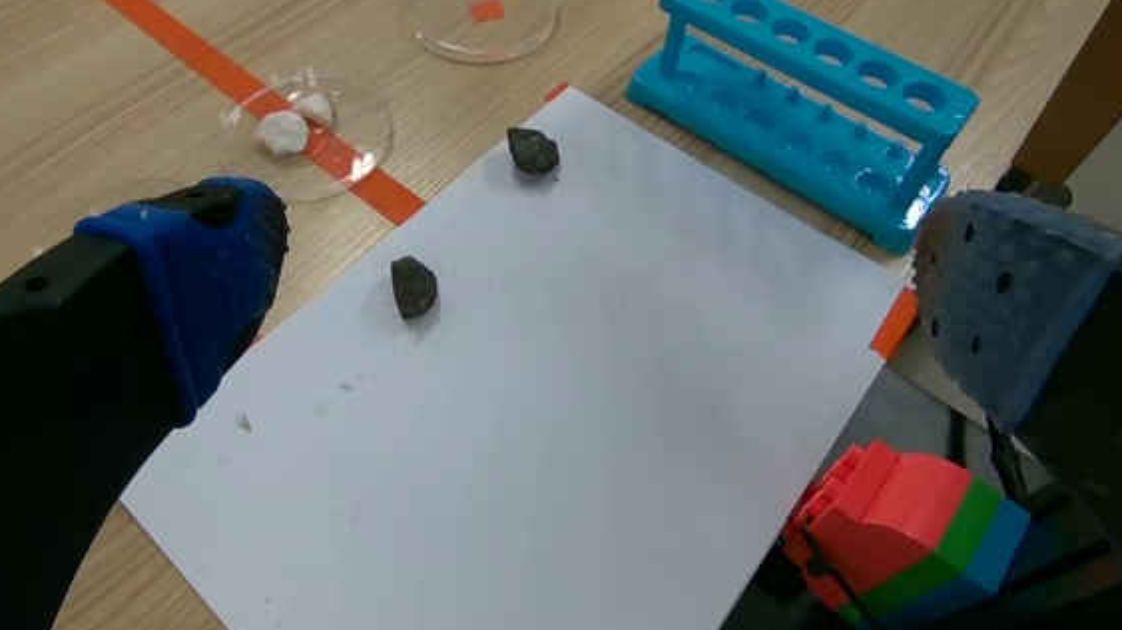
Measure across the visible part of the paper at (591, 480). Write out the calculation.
Real span ≈ 21.1 cm
Endpoints: (309, 303), (747, 579)
Apparent span = √((747 - 309)² + (579 - 303)²) = 518 px
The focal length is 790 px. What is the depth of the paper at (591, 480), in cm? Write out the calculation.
Depth = focal length × real span / apparent span = 790 × 21.1 / 518 = 32.2 cm
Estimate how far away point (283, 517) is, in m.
0.294
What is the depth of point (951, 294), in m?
0.105
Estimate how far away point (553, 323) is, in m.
0.349
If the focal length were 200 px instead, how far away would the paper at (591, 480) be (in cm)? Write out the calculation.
Depth = focal length × real span / apparent span = 200 × 21.1 / 518 = 8.1 cm
